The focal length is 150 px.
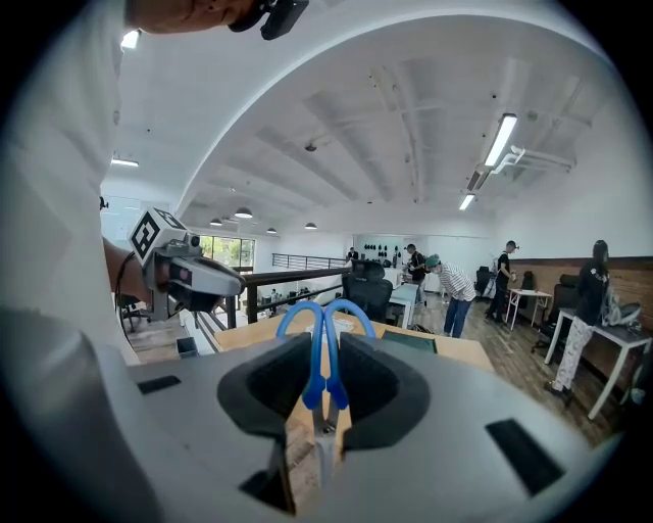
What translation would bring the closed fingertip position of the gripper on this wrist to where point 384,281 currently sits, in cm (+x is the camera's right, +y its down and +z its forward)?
(50.5, 11.7, 113.8)

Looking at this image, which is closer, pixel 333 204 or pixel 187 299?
pixel 187 299

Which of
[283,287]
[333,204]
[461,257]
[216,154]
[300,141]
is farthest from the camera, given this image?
[283,287]

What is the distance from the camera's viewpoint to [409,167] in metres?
3.310

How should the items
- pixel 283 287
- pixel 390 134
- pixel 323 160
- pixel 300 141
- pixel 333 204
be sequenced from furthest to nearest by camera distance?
pixel 283 287
pixel 333 204
pixel 323 160
pixel 300 141
pixel 390 134

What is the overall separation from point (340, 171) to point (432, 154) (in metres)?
2.477

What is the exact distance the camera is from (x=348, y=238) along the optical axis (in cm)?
591.2

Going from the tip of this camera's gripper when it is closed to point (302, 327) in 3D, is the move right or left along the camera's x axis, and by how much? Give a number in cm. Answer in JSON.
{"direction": "left", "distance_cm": 12.6}

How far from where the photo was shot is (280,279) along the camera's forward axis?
1.162 meters

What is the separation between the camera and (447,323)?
2.145m

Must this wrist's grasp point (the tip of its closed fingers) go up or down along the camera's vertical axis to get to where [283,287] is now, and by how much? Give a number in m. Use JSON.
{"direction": "down", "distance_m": 1.448}

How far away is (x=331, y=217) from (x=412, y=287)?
487.9 cm

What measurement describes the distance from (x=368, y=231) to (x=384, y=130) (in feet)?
12.763

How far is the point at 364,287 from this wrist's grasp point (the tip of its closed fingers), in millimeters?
1312

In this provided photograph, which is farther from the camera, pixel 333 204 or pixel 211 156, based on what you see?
pixel 333 204

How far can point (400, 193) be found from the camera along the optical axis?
16.413 feet

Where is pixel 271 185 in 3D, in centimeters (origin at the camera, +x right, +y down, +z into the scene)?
(-182.0, -259.0, 476.1)

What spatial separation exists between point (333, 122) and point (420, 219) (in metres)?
4.670

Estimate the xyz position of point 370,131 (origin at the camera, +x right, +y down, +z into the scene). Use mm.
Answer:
(881, -2518, 2378)

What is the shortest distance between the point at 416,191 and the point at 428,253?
232.1 cm

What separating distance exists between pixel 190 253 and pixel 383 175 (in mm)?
4992

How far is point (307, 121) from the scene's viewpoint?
2230 mm

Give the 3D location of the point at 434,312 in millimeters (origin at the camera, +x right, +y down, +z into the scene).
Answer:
(2670, 1245, 3203)

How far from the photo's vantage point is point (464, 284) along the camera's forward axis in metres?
1.619

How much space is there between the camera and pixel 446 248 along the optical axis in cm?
470.2

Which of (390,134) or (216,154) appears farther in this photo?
(390,134)

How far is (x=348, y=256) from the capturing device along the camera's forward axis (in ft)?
19.307
